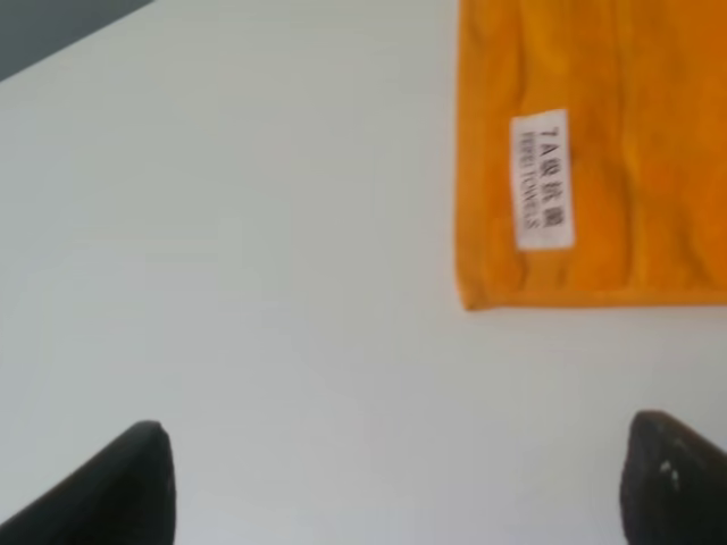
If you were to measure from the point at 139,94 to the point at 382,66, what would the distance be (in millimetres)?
161

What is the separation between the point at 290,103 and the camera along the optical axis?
431 millimetres

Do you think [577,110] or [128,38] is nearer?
[577,110]

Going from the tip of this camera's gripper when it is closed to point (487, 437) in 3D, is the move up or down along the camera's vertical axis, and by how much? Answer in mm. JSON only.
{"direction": "down", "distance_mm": 49}

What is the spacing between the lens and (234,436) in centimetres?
36.4

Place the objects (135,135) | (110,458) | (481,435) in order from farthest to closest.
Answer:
(135,135) > (481,435) > (110,458)

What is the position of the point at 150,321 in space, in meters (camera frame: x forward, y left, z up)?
(0.396, 0.125, -0.026)

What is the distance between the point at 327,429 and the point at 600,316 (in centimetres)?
15.1

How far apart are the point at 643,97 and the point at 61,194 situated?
1.141 feet

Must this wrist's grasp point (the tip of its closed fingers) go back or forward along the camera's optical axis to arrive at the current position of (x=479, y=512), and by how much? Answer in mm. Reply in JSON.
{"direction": "forward", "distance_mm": 207}

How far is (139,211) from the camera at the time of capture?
42.3 centimetres

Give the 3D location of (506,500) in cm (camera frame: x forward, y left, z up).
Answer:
(33.1, -6.5, -10.7)

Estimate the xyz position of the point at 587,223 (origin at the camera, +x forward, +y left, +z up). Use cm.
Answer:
(35.4, -11.2, 2.8)

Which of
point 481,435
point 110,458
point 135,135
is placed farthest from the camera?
point 135,135

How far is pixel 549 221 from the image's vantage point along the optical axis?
1.190 feet

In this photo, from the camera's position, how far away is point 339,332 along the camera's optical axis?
374 mm

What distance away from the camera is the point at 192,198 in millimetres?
420

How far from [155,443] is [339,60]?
0.362 m

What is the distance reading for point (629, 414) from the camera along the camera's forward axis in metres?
0.334

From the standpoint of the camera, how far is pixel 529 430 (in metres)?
0.339

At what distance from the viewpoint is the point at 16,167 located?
45.2 cm

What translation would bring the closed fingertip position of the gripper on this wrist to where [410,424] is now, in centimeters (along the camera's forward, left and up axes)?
(22.7, -1.7, -4.5)

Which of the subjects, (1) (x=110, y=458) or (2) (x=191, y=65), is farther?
(2) (x=191, y=65)

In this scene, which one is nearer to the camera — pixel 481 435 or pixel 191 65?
pixel 481 435

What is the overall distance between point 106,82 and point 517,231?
0.292 m

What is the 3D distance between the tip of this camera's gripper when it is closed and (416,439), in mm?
231

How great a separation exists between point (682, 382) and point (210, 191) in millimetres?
280
